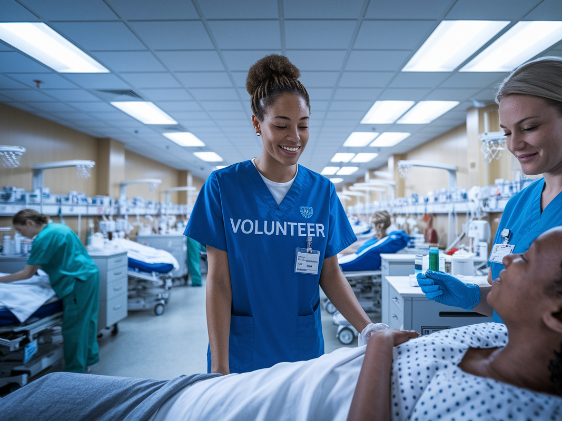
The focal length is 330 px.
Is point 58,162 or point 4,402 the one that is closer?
point 4,402

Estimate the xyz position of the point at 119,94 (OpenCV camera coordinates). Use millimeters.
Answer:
(-2091, -1518, 4462)

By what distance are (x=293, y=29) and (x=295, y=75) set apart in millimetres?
2047

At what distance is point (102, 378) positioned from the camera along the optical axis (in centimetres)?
103

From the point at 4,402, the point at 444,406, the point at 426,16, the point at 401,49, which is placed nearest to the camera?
the point at 444,406

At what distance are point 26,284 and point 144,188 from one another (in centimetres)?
627

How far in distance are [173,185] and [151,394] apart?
1062 centimetres

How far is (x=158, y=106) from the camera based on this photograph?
15.8 ft

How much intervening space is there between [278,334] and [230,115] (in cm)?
453

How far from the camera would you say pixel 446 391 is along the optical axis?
0.68m

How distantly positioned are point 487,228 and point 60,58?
15.6 ft

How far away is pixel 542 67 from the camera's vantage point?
3.10 feet

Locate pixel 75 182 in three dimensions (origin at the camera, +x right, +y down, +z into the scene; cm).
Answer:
(-372, -50, 627)

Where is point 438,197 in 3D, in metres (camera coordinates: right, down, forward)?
(2.49, -0.20, 5.05)

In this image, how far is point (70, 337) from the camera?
2.85 m

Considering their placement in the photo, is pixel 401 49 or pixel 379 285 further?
pixel 379 285

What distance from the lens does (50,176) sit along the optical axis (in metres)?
5.69

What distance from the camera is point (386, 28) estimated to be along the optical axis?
9.09ft

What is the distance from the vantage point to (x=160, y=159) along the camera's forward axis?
9261 mm

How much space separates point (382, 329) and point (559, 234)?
0.56 meters

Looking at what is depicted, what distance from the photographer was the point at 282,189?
1245 mm

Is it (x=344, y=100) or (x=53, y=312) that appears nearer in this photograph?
(x=53, y=312)

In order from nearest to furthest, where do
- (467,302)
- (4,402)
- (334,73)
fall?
1. (4,402)
2. (467,302)
3. (334,73)
